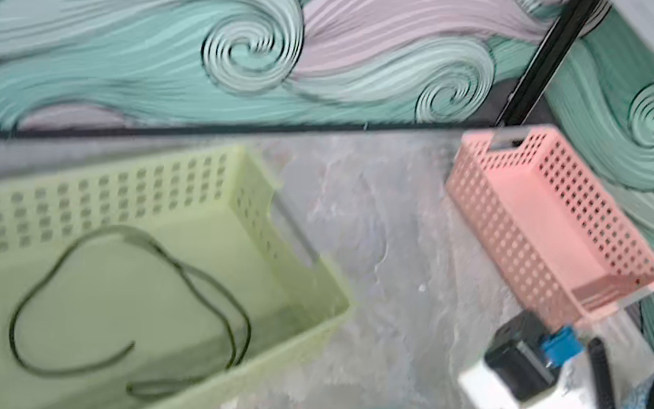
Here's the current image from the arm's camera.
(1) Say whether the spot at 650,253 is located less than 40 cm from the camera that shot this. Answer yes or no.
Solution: no
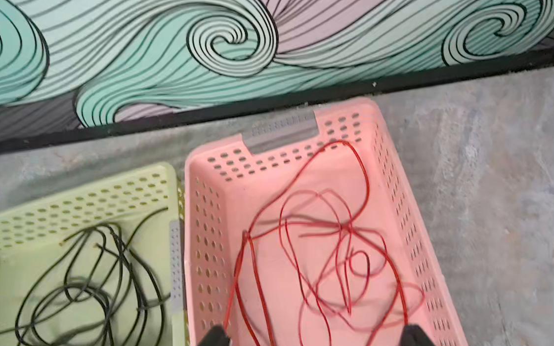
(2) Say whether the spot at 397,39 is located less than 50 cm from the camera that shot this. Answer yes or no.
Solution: yes
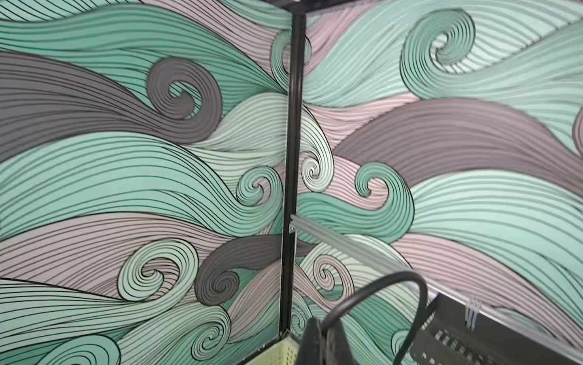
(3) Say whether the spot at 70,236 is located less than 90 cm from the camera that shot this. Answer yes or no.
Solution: yes
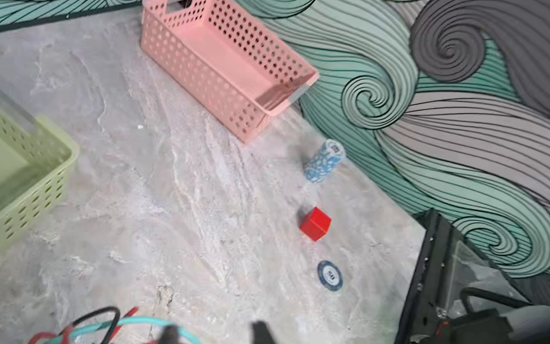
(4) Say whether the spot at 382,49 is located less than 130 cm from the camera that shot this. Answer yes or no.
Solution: yes
